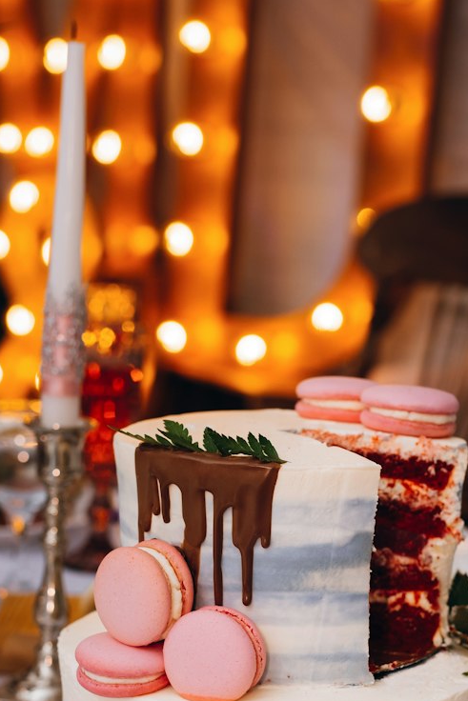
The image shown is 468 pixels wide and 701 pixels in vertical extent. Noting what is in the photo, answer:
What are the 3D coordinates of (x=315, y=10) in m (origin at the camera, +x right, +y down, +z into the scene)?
(0.20, -0.85, 3.29)

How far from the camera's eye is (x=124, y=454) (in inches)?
31.3

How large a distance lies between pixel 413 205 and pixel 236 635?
1.90 meters

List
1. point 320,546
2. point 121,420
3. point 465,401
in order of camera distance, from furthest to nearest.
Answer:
point 465,401 > point 121,420 > point 320,546

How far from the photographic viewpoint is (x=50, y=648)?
3.59 feet

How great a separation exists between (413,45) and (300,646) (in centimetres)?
231

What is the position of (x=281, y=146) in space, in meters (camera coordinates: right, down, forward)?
(0.12, -0.53, 3.41)

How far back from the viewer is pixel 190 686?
72cm

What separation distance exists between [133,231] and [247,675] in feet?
8.87

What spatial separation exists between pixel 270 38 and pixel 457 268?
3.86 feet

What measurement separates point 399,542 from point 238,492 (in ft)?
0.46

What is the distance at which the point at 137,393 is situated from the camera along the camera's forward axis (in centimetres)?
135

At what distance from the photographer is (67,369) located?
3.61 feet

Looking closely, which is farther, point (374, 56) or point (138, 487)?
point (374, 56)

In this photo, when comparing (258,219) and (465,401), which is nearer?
(465,401)

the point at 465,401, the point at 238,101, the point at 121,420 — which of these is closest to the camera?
the point at 121,420

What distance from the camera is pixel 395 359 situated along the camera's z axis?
3.12 metres

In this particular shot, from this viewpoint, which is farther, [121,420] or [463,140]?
[463,140]

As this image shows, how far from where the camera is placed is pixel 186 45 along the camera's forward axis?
3.16 metres

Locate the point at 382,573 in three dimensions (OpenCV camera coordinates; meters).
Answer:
(0.10, 0.14, 0.83)

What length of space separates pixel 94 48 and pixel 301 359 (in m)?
1.08

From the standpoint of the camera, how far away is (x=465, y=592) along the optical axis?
909 millimetres

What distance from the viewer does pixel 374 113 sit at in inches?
114
